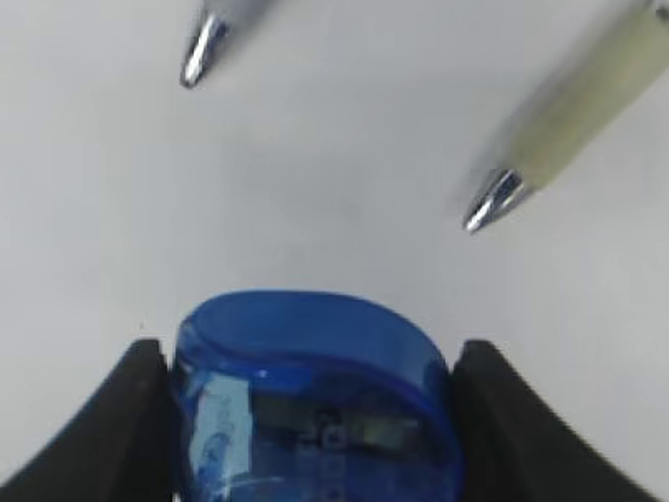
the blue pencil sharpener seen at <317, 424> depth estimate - 10.6 cm.
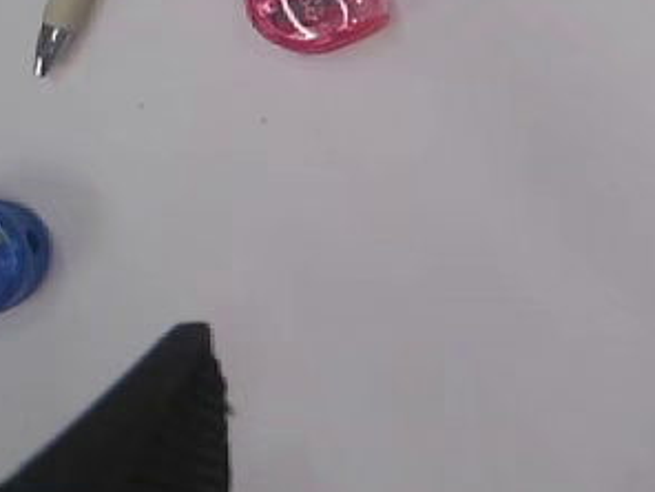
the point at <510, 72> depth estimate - 32.8 cm.
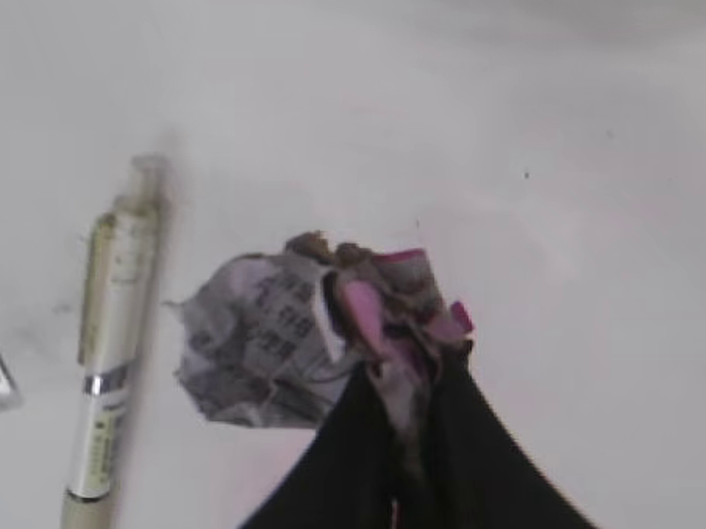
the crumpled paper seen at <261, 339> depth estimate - 13.1 cm.
